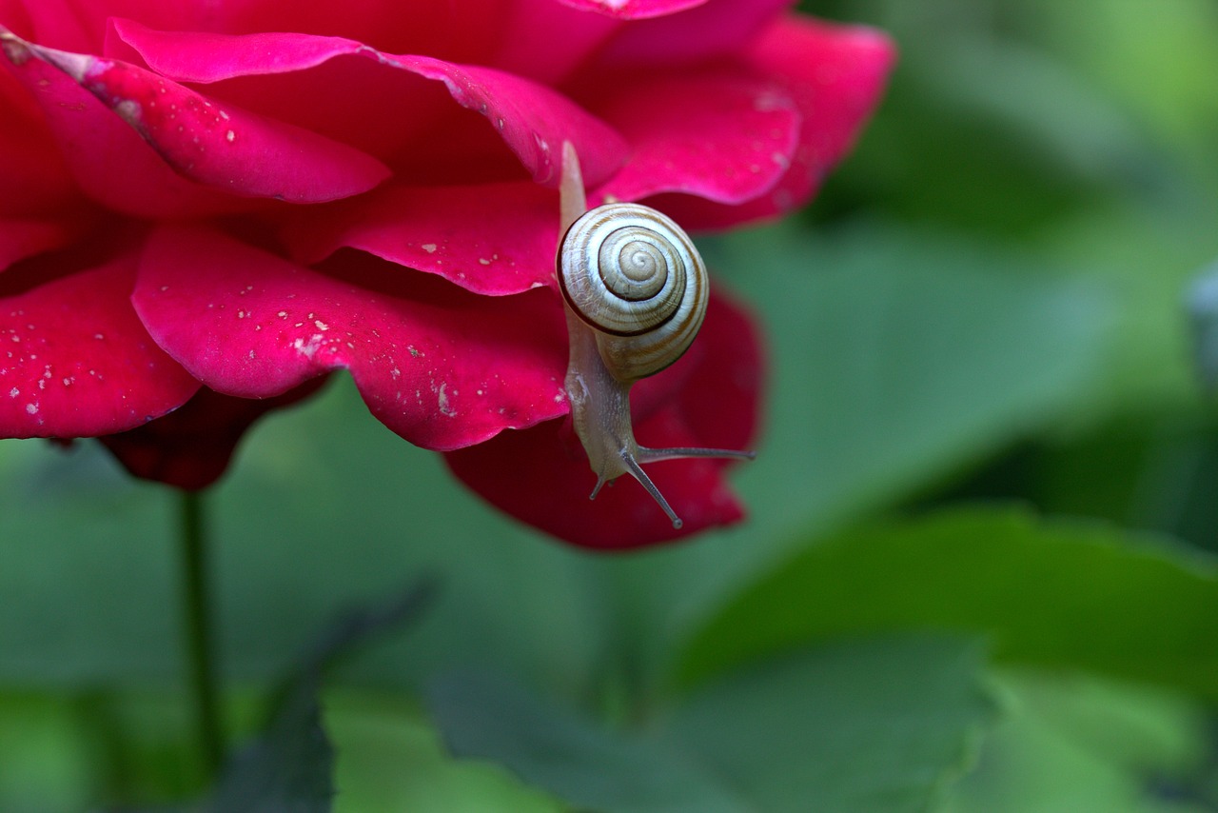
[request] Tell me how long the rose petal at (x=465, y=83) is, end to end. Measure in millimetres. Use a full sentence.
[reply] The estimate for the length of the rose petal at (x=465, y=83) is 56 millimetres.
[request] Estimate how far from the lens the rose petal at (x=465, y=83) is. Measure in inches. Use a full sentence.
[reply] From the viewpoint of this photo, the rose petal at (x=465, y=83) is 7.6 inches away.
